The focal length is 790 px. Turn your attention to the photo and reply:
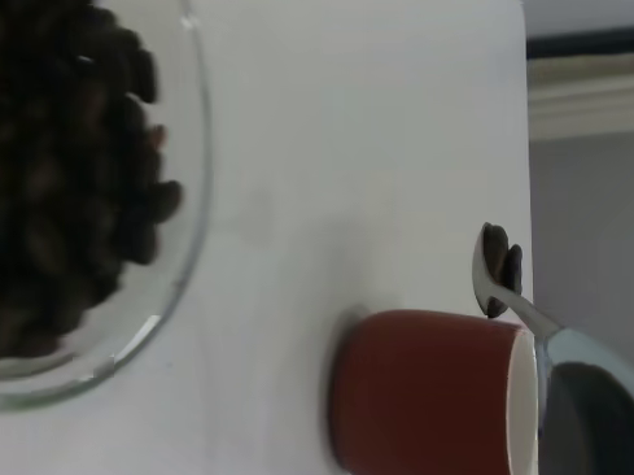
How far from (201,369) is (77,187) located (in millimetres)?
171

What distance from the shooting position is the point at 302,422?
366mm

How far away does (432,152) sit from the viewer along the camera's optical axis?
1.837 feet

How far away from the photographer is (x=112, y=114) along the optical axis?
0.141m

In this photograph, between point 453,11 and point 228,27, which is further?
point 453,11

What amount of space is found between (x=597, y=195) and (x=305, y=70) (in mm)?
1261

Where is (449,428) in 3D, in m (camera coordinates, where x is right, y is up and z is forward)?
(0.059, -0.086, 0.354)

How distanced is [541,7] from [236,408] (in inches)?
29.77

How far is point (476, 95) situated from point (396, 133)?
211 mm

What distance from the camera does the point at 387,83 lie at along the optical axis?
18.85 inches

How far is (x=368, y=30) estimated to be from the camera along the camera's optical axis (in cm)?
45.4

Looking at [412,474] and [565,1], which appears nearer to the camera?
[412,474]

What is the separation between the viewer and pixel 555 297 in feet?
5.168

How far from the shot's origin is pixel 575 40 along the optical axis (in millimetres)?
1391

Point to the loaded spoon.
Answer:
(502, 273)

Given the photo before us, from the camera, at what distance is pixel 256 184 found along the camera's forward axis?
334 millimetres

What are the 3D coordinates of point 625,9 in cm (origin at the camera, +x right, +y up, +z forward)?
(40.4, 29.8, 104.3)

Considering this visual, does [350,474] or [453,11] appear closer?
[350,474]
